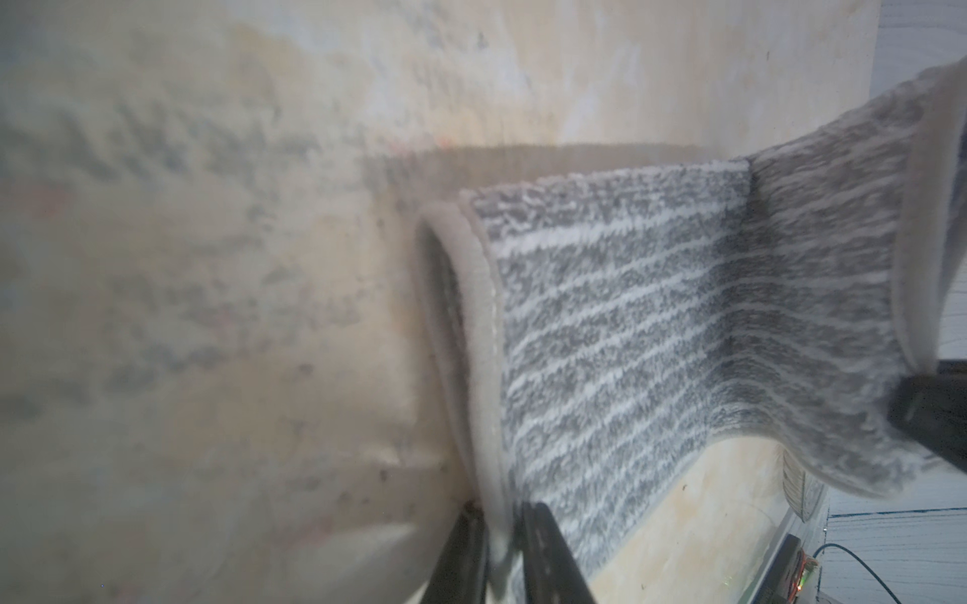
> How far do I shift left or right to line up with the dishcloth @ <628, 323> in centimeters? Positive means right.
4.1
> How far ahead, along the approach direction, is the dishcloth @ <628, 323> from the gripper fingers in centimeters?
2.5
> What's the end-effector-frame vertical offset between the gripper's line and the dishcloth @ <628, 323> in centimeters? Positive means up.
3.9
